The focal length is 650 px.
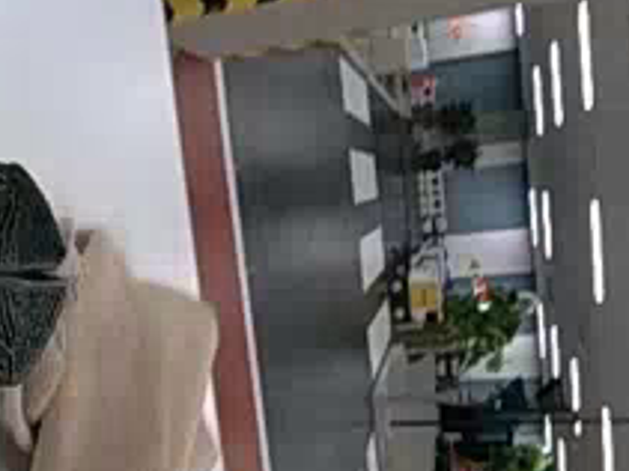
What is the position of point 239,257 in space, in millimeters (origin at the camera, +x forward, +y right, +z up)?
(3200, -374, -114)

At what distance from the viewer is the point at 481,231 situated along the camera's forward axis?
49.370ft

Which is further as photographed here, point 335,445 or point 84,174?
point 335,445

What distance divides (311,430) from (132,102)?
12.907 ft

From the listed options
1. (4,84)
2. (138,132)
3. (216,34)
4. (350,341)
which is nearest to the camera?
(4,84)

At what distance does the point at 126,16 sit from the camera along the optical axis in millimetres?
506

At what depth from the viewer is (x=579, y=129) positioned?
8.91 metres

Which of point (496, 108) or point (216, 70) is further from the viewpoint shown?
point (496, 108)

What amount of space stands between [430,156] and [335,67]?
8.91 metres

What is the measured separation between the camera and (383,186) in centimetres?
895.2

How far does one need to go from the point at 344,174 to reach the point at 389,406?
2.50 meters

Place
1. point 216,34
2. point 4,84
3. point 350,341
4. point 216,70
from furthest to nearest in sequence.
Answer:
point 350,341, point 216,70, point 216,34, point 4,84

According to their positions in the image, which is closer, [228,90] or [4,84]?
[4,84]

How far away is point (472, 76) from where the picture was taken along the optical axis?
14.52 m

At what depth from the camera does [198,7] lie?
2139 mm

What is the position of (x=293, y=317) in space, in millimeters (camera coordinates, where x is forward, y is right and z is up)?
(4036, -136, -517)

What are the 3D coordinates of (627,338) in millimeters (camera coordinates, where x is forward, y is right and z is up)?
(7046, 3356, -1115)

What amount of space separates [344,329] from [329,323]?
20.37 inches

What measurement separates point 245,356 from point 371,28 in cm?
159.6

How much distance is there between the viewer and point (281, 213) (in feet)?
13.15

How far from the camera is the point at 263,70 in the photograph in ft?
12.81

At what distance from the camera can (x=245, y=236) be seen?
10.851 feet

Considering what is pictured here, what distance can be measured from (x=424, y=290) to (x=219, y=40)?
6.55 meters
